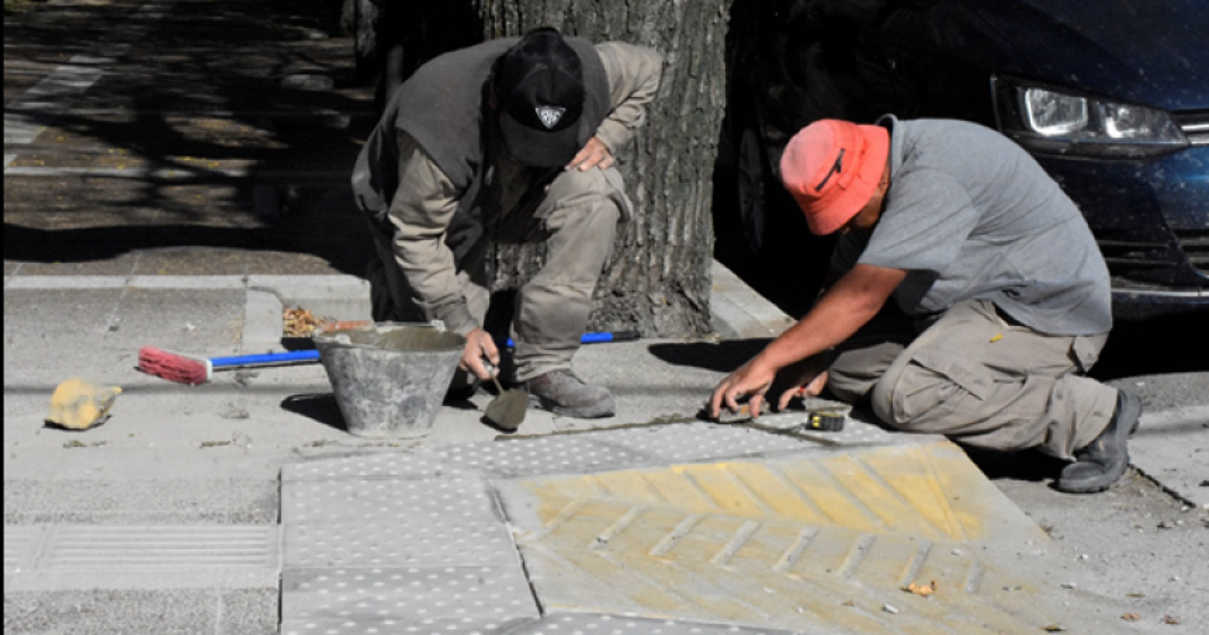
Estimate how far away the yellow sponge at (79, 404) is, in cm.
430.9
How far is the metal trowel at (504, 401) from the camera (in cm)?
450.0
